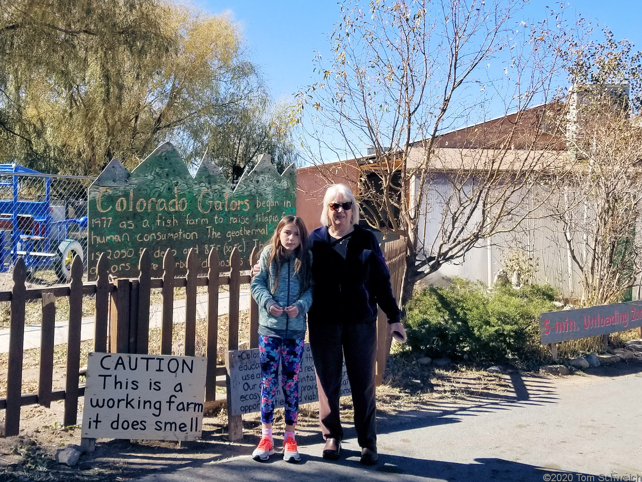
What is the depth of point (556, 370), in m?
6.113
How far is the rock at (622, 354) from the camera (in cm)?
684.8
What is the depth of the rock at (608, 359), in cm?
666.8
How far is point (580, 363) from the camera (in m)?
6.379
